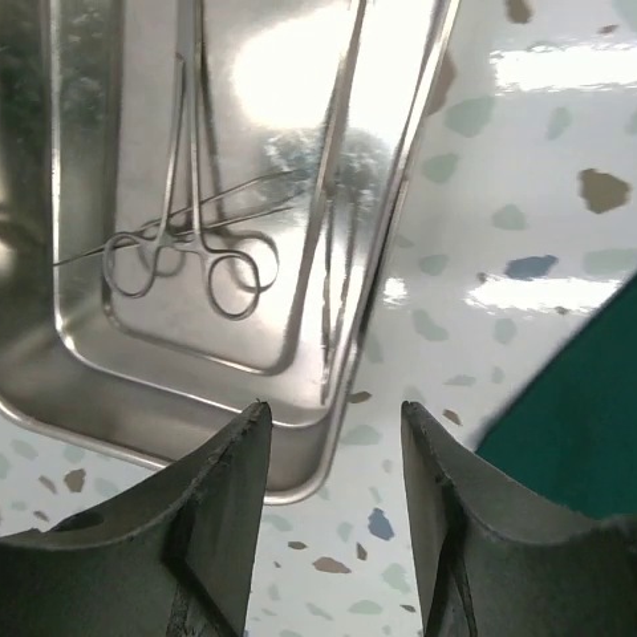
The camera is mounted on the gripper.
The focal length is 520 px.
What side-to-side motion aligns the claw with the metal tray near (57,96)? Roughly 11.7 cm to the left.
How far are the fingers' ends from the scissors near (187,239)? The gap is 11.9 cm.
After a 5 cm push forward along its pointing axis, is the end effector still shy of the metal tray? True or false? true
